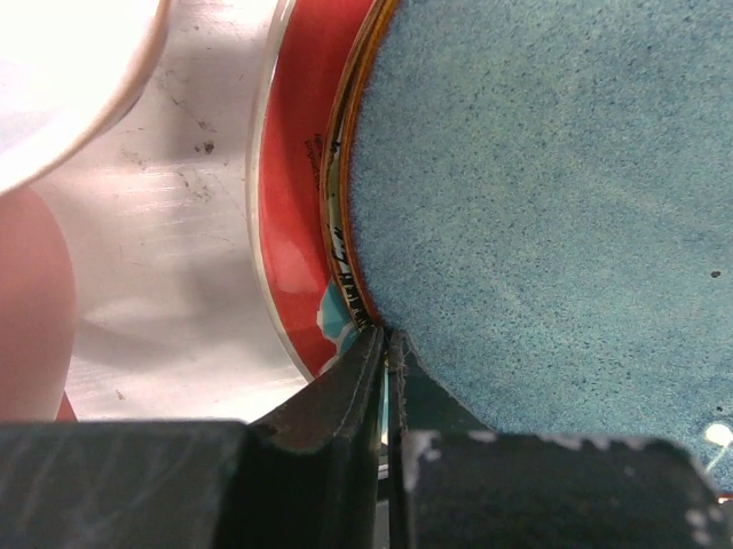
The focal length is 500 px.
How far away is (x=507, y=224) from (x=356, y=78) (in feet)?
0.20

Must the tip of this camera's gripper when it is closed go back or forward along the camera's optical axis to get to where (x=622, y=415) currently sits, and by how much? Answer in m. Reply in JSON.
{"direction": "forward", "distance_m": 0.026}

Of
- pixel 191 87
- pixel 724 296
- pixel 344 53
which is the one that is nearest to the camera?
pixel 344 53

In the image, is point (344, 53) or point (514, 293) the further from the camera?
point (514, 293)

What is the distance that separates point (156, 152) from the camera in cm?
13.7

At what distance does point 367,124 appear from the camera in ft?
0.40

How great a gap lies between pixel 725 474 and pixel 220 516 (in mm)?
195

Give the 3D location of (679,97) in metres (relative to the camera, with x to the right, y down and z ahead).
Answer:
(0.081, -0.046, 0.122)

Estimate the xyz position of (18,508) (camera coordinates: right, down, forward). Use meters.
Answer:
(-0.021, 0.014, 0.032)

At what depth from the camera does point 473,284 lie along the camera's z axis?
0.15 m

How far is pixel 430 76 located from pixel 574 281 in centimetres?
7.7

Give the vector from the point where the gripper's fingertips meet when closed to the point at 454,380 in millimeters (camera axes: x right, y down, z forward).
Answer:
(22, 16, 11)

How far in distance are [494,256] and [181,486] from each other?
4.98 inches

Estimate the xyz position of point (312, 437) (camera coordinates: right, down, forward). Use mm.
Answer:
(-7, 23, 69)

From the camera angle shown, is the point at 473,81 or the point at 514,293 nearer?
the point at 473,81

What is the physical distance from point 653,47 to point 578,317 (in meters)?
0.08

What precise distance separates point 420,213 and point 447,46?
4.2cm

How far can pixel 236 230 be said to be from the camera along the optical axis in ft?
0.50

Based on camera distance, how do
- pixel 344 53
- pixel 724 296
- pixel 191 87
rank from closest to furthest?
pixel 344 53 → pixel 191 87 → pixel 724 296

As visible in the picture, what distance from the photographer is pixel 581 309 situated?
0.510ft

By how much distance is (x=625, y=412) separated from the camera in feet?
0.57

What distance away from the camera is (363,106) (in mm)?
119

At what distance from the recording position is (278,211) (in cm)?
12.3

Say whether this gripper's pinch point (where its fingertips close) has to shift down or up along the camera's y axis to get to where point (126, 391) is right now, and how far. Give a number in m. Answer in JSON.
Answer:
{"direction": "down", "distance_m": 0.019}

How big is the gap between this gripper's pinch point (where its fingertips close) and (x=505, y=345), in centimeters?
4.1

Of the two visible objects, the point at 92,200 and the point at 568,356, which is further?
the point at 568,356

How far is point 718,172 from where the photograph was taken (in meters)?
0.13
